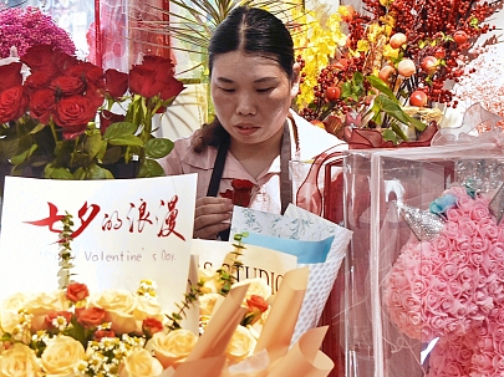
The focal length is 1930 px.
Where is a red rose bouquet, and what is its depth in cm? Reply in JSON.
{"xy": [57, 117], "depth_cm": 292.1}
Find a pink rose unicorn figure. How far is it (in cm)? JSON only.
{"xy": [489, 331], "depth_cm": 307.7}
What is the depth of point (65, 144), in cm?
295.4
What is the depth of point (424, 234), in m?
3.103
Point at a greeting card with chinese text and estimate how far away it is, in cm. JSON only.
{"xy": [98, 233], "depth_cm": 256.7}
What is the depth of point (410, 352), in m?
3.148
